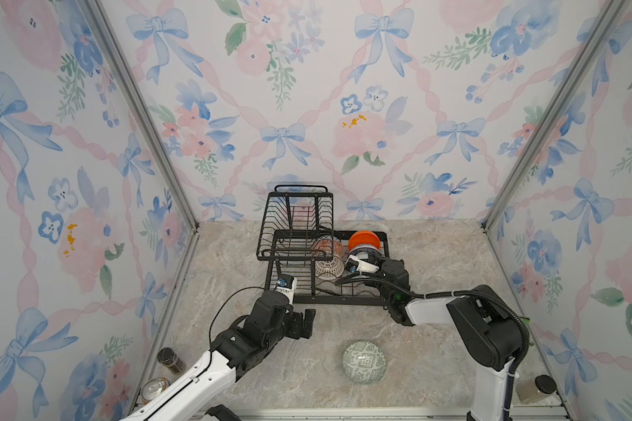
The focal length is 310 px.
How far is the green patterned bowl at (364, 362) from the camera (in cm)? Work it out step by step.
Physical span: about 11.1 cm
Edges: (349, 348), (379, 377)
Apparent span = sqrt((379 - 349)^2 + (377 - 348)^2) = 42 px
Distance = focal length * physical span / apparent span = 310 * 11.1 / 42 = 81.9 cm
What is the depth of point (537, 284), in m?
0.994
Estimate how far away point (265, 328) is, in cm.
59.4
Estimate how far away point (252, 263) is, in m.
1.110
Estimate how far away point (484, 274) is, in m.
1.087
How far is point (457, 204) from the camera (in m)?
1.202
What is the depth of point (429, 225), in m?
1.238
